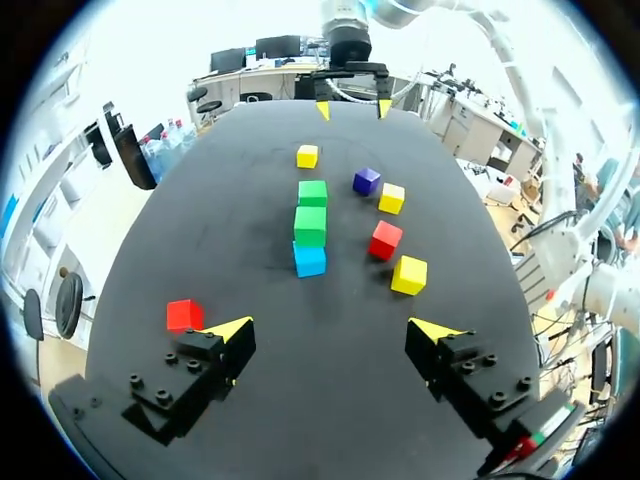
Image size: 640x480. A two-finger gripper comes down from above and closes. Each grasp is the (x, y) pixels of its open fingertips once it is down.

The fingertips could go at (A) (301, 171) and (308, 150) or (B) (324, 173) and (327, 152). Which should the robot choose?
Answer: A

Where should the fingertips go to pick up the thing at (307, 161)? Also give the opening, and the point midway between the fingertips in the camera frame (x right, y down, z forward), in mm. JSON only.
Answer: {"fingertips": [[294, 159], [322, 162]], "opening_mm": 53, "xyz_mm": [-39, -151, 358]}

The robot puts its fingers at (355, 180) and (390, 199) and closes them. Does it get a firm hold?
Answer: No

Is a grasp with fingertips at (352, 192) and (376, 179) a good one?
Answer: Yes

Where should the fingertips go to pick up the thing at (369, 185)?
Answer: [[360, 198], [383, 182]]

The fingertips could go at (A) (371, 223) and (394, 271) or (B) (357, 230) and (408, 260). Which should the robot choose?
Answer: B

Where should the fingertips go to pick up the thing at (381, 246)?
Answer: [[364, 236], [401, 253]]

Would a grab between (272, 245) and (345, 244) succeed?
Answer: Yes

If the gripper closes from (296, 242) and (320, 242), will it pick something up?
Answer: No

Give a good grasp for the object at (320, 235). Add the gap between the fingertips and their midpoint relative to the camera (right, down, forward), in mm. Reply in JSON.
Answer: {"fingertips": [[283, 244], [334, 243]], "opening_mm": 54, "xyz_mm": [-22, 0, 224]}

